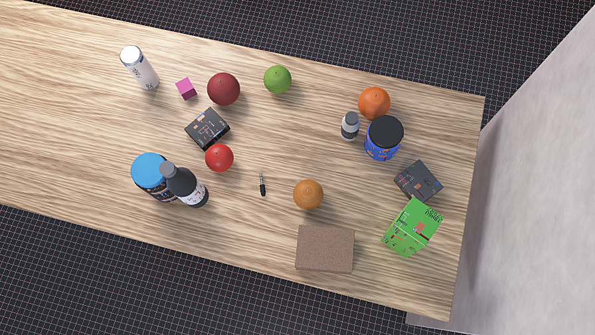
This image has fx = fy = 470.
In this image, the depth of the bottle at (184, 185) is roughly 96.6 centimetres.
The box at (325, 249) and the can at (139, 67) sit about 60.2 centimetres from each other.
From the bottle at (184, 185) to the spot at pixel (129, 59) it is 34.6 centimetres.
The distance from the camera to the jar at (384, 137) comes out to 104.1 centimetres.
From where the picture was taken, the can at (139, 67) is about 110.6 centimetres away.
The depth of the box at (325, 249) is 100.5 centimetres.
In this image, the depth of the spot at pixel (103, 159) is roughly 116.1 centimetres.
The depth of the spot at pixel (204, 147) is 113.7 centimetres.
